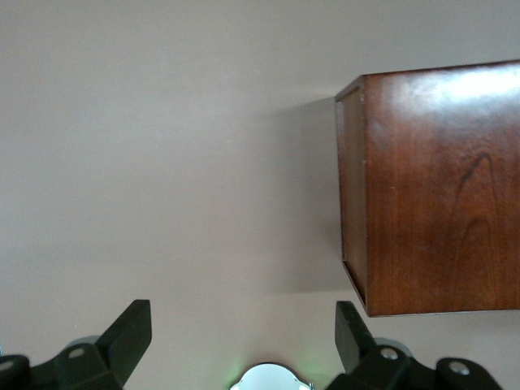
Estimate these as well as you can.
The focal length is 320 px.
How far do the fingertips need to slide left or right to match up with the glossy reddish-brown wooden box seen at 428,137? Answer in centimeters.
23 centimeters to the right to line up with the glossy reddish-brown wooden box seen at 428,137.

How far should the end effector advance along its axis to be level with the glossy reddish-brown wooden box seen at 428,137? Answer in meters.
Around 0.26 meters forward.

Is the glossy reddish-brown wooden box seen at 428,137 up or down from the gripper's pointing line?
To aim directly at the glossy reddish-brown wooden box seen at 428,137, the end effector must shift, in its own frame, up.

